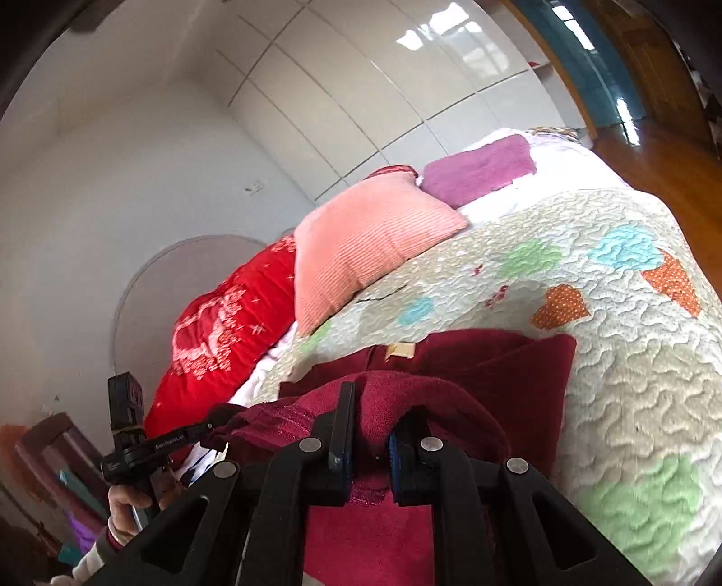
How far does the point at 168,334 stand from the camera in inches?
53.32

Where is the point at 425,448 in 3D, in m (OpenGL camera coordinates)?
(0.018, -0.037, -0.073)

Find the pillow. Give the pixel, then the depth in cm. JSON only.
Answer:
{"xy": [366, 239], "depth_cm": 51.2}

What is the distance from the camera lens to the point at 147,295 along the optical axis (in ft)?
4.21

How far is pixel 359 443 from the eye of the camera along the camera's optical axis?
84 millimetres

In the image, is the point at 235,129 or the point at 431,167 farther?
the point at 235,129

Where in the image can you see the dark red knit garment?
[497, 361]

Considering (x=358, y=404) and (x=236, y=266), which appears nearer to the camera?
(x=358, y=404)

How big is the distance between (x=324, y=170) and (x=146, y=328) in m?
1.82

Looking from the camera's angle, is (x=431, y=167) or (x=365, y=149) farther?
(x=365, y=149)

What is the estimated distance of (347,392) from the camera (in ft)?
0.33

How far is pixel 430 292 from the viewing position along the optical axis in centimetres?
41.3

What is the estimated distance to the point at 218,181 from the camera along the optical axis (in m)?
1.75

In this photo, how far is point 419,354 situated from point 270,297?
1.773 ft

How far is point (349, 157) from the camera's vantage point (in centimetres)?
193.3

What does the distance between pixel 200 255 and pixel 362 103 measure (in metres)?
1.53

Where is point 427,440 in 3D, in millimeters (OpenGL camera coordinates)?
(19, -36, -76)

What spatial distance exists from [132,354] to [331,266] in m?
1.43

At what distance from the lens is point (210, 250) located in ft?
5.37
